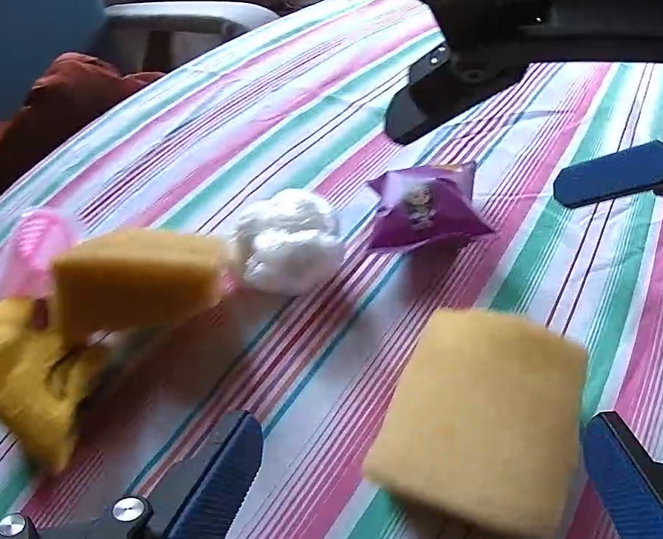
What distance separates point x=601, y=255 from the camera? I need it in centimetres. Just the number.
19.3
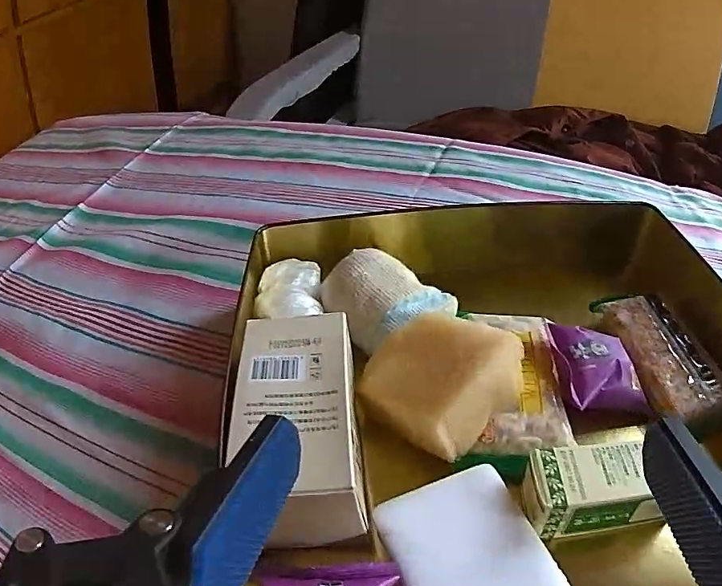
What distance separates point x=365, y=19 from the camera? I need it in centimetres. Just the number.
93.6
